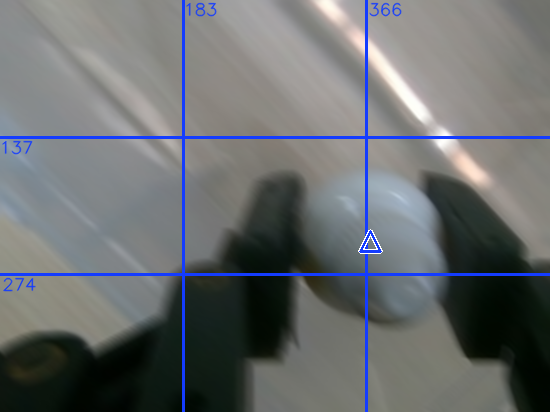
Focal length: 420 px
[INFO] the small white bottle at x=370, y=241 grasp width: 1.1 in
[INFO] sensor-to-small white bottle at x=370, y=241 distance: 2.9 in
